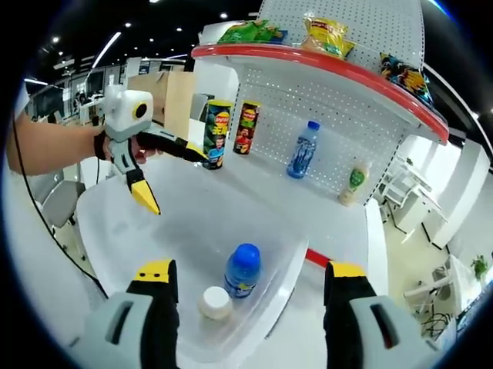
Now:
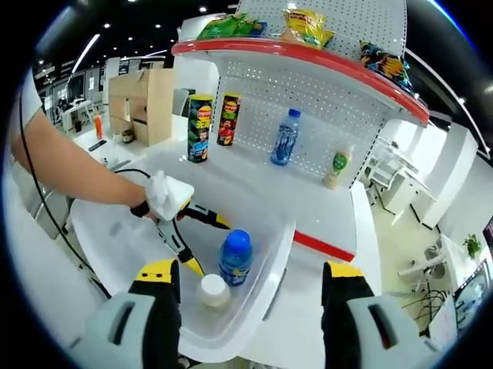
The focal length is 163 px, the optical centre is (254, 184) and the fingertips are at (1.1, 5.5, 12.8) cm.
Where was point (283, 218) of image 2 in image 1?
[296, 234]
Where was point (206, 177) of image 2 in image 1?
[220, 186]
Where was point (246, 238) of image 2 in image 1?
[255, 252]
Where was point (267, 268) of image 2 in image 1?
[276, 284]
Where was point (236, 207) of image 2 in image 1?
[247, 219]
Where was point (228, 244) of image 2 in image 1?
[236, 258]
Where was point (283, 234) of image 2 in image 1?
[294, 251]
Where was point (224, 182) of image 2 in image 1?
[237, 192]
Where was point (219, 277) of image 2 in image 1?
[224, 289]
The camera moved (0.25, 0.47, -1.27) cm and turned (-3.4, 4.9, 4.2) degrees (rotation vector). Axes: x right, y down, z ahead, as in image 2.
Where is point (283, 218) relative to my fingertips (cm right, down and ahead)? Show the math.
Match in image 1: (296, 234)
Lens distortion: small
Without the rotation = (296, 234) rotated by (3.4, -4.9, -4.2) degrees = (284, 220)
Parallax in y = 220 - 218 = 2 px, too small to triangulate
Depth: about 30.1 cm
Right of the camera: about 5.6 cm
Down from the camera: about 6.5 cm
Offset = (right, down, depth) - fingertips = (5.6, 6.5, 30.1) - (1.1, 5.5, 12.8) = (4.5, 1.0, 17.3) cm
Between the fingers? no
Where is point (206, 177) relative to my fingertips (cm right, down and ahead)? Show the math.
Match in image 1: (220, 186)
Lens distortion: small
Without the rotation = (220, 186) rotated by (3.4, -4.9, -4.2) degrees = (205, 179)
Parallax in y = 179 - 177 = 2 px, too small to triangulate
Depth: about 35.3 cm
Right of the camera: about -10.6 cm
Down from the camera: about -1.5 cm
Offset = (right, down, depth) - fingertips = (-10.6, -1.5, 35.3) - (1.1, 5.5, 12.8) = (-11.7, -7.0, 22.5) cm
Between the fingers? no
